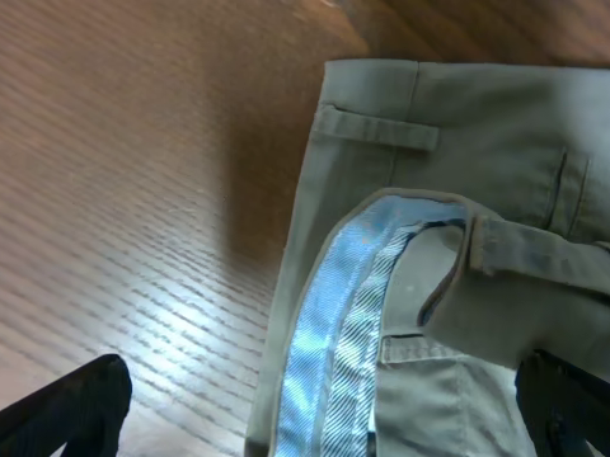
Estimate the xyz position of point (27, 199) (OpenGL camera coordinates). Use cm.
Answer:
(-11.0, 1.1, -16.7)

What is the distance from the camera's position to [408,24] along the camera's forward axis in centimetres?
16.7

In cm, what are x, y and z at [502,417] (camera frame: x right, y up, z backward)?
(8.4, -8.0, -17.1)

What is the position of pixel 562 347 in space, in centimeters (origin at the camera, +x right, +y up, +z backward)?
(6.0, -2.8, -9.3)

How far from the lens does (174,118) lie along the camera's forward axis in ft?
0.547

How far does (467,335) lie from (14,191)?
173 mm

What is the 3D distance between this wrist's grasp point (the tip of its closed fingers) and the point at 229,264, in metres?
0.089

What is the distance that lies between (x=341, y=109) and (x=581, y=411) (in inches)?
5.25

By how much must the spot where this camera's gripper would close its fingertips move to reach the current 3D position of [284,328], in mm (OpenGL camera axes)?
(-12, -9, -83)

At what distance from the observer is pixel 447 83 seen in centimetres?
17.1

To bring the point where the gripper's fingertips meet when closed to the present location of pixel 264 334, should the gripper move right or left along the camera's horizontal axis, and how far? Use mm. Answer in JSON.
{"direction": "left", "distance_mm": 21}

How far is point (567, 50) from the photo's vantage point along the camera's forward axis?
17.2 cm

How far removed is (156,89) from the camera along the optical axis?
16.5 cm

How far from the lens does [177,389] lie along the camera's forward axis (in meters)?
0.179

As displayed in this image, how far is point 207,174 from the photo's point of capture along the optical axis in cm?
17.0

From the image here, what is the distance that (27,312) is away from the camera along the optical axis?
0.565 ft

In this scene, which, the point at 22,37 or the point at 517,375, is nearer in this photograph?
the point at 517,375

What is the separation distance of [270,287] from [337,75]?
92mm

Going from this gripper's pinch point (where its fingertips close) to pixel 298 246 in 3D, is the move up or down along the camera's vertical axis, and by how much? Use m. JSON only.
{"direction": "up", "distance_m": 0.026}

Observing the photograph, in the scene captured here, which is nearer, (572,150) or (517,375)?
(517,375)

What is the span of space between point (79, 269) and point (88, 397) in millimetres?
103

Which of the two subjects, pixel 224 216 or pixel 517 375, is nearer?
pixel 517 375

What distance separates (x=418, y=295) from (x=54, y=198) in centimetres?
15.0

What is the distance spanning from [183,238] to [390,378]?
0.103 meters

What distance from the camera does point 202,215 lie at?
6.76 inches
